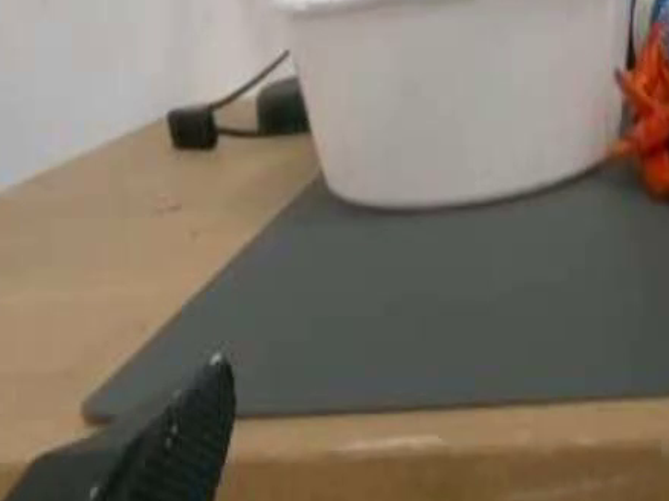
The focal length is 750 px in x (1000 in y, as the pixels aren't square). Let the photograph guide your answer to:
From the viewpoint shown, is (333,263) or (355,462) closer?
(355,462)

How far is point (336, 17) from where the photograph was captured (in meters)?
0.383

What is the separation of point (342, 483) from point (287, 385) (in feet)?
0.153

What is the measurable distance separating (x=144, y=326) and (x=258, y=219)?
12.6 cm

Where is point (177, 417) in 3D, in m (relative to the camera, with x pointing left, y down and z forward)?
(0.021, 0.017, 0.108)

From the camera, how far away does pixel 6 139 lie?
103.6cm

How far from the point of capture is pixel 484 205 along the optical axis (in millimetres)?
392

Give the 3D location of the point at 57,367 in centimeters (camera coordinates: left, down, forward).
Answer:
(11.3, 3.7, 33.4)

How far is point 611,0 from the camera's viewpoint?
1.233 ft

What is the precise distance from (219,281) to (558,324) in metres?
0.179

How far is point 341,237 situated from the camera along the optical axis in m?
0.396

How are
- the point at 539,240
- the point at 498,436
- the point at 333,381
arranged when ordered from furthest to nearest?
1. the point at 539,240
2. the point at 333,381
3. the point at 498,436

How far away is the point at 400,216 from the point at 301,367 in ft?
0.479

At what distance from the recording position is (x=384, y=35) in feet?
1.217

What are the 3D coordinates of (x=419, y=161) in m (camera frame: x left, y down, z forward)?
(-0.045, -0.035, 0.390)

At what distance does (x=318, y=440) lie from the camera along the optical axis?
23.5 cm

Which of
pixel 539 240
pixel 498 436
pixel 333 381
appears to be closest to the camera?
pixel 498 436

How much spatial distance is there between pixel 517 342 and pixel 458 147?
0.142m

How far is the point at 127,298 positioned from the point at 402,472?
21.2 cm

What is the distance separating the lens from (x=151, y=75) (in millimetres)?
954

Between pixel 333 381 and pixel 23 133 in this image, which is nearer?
pixel 333 381

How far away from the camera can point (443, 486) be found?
217 millimetres

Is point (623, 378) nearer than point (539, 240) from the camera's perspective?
Yes
